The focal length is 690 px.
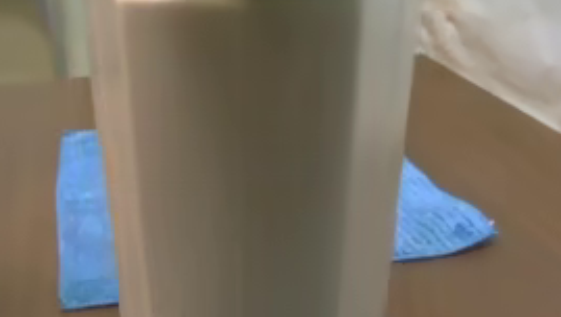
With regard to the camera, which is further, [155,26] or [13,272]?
[13,272]

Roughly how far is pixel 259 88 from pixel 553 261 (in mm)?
482

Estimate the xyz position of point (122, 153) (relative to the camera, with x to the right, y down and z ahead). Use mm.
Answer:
(-13, 0, 54)

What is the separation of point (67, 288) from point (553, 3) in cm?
55.0

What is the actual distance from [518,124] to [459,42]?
18.6 cm

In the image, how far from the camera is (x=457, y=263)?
1.570 ft

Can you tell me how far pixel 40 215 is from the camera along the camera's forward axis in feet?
1.728

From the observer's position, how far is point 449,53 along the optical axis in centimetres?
90.8

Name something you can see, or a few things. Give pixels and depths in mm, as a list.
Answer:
- cloth [430, 220]: 517 mm

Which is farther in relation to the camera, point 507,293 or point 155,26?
point 507,293

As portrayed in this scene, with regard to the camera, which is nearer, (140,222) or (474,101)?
(140,222)

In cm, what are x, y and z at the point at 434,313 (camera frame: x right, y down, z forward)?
(9.5, 9.7, 42.5)

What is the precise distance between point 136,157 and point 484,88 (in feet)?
2.712

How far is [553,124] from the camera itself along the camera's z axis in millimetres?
718

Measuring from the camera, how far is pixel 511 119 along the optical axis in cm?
74.3

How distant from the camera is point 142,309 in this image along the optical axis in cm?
5.8

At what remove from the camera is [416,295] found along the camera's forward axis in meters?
0.444

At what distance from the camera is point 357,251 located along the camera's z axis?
2.26 inches
